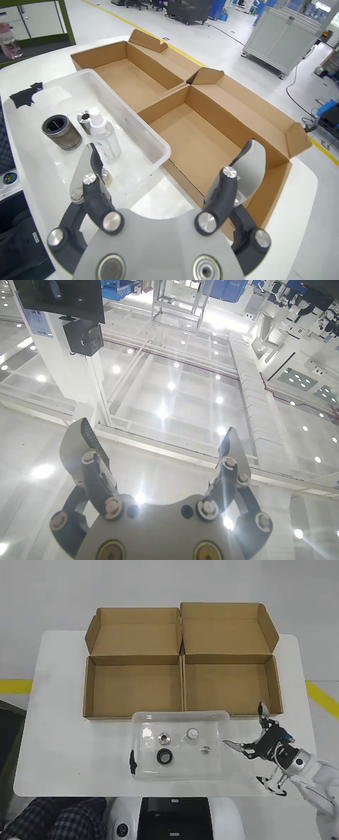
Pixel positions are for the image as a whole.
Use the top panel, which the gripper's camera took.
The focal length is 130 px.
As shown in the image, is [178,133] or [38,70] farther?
[38,70]

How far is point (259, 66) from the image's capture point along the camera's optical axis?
2.183 meters

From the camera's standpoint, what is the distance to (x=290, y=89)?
1.857m

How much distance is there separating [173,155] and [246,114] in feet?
0.905

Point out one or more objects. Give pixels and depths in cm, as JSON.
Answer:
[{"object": "black steel sleeve", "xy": [62, 130], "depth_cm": 24.2}, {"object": "metal plug", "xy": [84, 119], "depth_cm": 28.6}, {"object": "little knob", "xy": [106, 178], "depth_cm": 25.4}, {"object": "small bottle", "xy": [104, 135], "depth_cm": 21.6}]

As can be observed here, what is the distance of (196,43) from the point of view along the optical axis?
2.370 m

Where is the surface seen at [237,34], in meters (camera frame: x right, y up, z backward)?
(1.915, 2.587, -3.068)

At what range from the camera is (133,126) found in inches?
10.85

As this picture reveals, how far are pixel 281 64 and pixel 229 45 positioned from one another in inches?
44.74

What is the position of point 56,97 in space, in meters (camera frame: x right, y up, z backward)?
(-0.256, 0.089, -0.293)

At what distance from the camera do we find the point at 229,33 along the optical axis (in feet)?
9.774

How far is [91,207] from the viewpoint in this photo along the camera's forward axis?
66 mm

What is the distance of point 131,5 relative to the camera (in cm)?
334.4

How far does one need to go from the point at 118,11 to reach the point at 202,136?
4.128 metres

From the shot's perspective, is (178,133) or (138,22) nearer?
(178,133)

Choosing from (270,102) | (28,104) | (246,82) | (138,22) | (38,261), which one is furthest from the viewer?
(138,22)

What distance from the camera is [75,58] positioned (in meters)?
0.398

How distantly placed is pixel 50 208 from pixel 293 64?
2.943 meters
